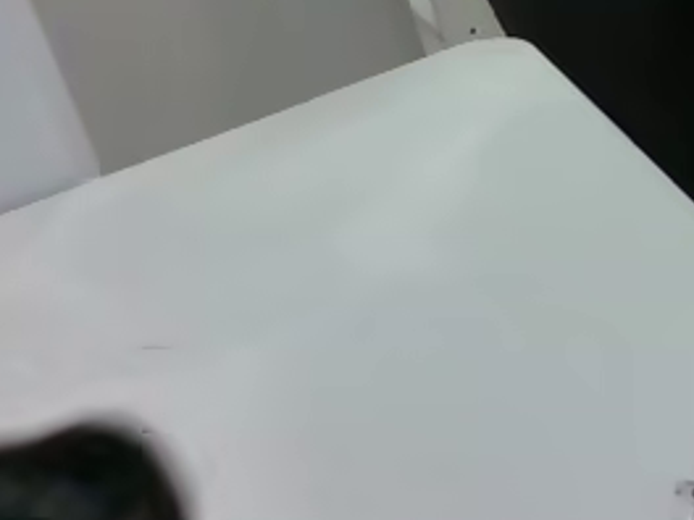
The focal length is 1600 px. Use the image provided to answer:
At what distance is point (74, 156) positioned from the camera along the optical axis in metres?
0.681

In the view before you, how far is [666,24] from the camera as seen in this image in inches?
36.15

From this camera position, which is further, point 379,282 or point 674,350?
point 379,282

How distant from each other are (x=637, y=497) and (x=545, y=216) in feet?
0.499

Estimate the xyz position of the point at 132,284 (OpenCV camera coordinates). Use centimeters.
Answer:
(-7.7, 0.9, 59.1)

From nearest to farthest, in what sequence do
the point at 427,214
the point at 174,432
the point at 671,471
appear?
1. the point at 671,471
2. the point at 174,432
3. the point at 427,214

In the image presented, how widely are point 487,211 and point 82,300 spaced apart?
0.152m

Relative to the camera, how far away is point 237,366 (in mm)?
523

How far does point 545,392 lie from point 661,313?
46mm

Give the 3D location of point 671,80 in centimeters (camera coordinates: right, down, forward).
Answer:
(19.5, -10.8, 94.6)

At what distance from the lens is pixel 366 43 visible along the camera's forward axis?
69.31 inches

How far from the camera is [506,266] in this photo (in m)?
0.525

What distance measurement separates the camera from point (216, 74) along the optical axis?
1.708 meters

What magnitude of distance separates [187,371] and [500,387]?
0.371 ft

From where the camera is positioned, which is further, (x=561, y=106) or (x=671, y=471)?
(x=561, y=106)

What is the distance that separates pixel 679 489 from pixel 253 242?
0.227 metres

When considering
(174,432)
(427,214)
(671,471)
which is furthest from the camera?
(427,214)

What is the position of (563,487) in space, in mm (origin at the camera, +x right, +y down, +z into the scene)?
(57, 60, 424)

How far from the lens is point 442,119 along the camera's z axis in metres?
0.633

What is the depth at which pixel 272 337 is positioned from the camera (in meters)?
0.531

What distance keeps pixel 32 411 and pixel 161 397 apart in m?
0.047

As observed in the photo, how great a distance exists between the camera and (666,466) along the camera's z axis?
1.373 feet
